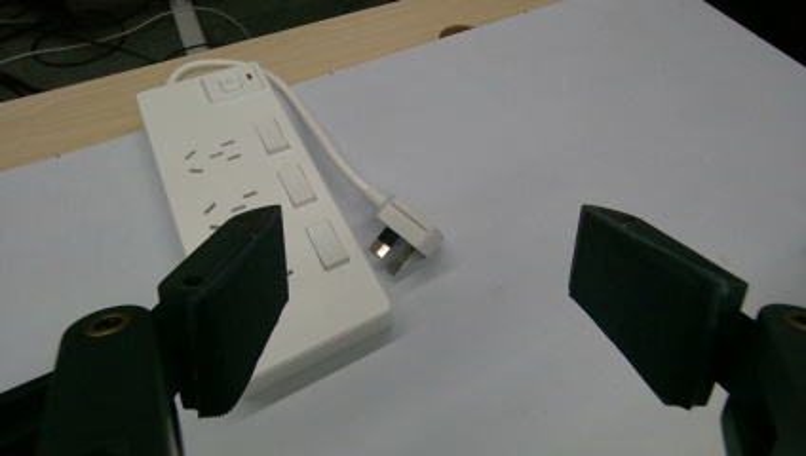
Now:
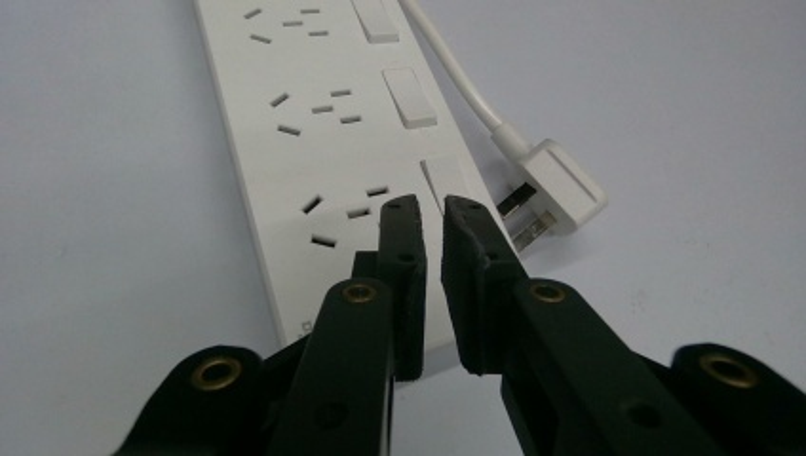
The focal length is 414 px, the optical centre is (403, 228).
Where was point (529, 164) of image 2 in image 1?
[380, 213]
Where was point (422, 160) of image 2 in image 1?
[306, 228]
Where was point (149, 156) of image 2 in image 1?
[137, 261]
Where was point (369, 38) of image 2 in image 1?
[269, 152]
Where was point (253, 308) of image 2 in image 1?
hidden
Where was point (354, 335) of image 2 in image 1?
on the gripper
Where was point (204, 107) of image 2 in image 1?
[170, 220]
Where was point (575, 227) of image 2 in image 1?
[419, 251]
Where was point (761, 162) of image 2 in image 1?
[609, 164]
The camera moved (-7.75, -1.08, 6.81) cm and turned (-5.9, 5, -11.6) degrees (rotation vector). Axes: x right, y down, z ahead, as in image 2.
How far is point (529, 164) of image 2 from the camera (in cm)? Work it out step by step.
Match in image 1: (380, 213)
Lens distortion: small
Without the rotation = (380, 213) rotated by (5.9, -5, 11.6) degrees = (351, 162)
Disparity in x = 351 - 529 = -178 px
Pixels from centre = 351 - 403 = -52 px
Depth = (focal length · move right - pixels from centre · move ahead) / disparity = (414 · (-7.75) - (-52) · 6.81) / (-178) = (-3208.5 - (-354.12)) / (-178) = -2854.38 / (-178) = 16.0 cm
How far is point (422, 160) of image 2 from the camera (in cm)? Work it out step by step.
Match in image 1: (306, 228)
Lens distortion: small
Without the rotation = (306, 228) rotated by (5.9, -5, 11.6) degrees = (273, 161)
Disparity in x = 273 - 422 = -149 px
Pixels from centre = 273 - 403 = -130 px
Depth = (focal length · move right - pixels from centre · move ahead) / disparity = (414 · (-7.75) - (-130) · 6.81) / (-149) = (-3208.5 - (-885.3)) / (-149) = -2323.2 / (-149) = 15.6 cm
